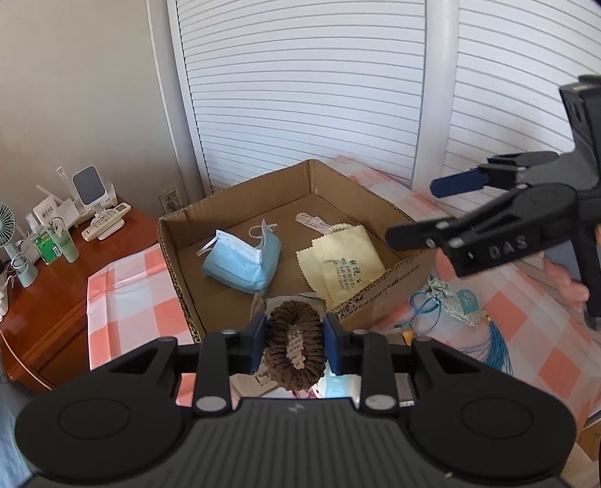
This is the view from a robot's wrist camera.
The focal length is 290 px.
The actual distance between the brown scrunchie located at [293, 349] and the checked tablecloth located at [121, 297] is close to 32.2 centimetres.
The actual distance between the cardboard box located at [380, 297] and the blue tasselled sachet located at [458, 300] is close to 10.7 centimetres.
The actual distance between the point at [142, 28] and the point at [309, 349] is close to 95.6 centimetres.
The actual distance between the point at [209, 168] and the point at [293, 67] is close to 52.2 centimetres.
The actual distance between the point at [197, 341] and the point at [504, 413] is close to 20.8 centimetres.
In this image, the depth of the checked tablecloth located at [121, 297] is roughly 33.4 centimetres.
